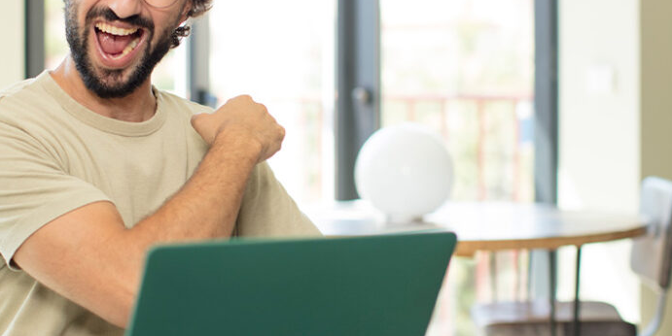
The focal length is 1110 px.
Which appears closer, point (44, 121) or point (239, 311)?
point (239, 311)

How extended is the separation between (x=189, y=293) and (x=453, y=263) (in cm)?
339

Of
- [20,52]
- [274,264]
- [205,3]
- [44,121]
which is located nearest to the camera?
[274,264]

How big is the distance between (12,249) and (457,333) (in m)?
3.04

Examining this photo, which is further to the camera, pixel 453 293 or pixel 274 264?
pixel 453 293

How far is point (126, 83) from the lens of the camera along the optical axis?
1.47 meters

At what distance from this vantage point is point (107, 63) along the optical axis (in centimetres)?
144

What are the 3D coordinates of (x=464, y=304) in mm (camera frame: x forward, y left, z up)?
(4157, -471, -502)

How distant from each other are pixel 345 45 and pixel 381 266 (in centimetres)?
334

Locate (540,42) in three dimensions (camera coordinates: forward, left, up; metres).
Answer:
(3.83, -0.70, 0.43)

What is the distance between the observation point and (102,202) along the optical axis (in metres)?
1.23

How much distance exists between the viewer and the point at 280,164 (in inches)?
171

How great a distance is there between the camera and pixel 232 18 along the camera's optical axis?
3950 mm

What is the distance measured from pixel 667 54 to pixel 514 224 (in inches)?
52.2

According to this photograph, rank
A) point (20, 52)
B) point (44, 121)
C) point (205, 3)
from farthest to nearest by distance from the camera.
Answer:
point (20, 52)
point (205, 3)
point (44, 121)

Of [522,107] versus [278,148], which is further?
[522,107]

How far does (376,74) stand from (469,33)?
0.38 metres

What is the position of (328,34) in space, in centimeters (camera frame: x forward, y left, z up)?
(419, 3, 51)

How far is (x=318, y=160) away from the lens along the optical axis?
4274mm

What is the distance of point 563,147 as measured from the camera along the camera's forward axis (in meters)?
3.75

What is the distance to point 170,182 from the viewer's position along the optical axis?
4.90 feet

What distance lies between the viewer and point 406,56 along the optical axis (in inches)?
163

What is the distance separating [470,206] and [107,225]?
220 cm
